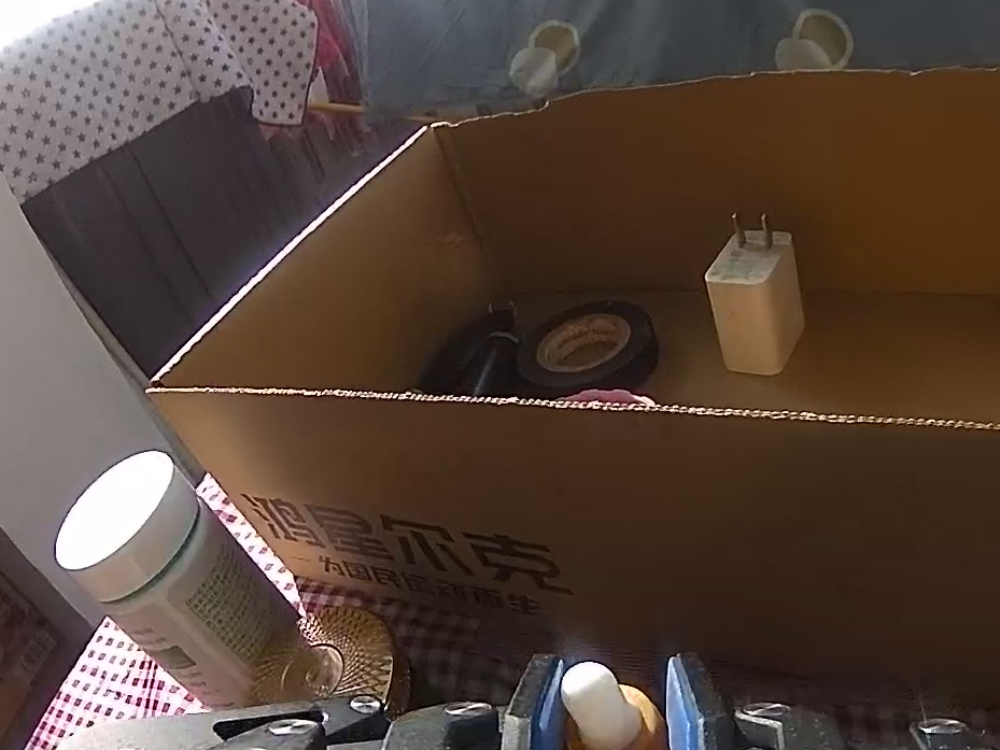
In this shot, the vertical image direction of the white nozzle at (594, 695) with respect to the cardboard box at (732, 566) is down.
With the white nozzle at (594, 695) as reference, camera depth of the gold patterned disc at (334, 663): farther.
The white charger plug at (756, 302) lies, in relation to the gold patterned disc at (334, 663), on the right side of it in the image.
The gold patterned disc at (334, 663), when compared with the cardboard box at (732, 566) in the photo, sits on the left.
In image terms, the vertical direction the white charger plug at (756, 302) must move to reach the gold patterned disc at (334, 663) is down.
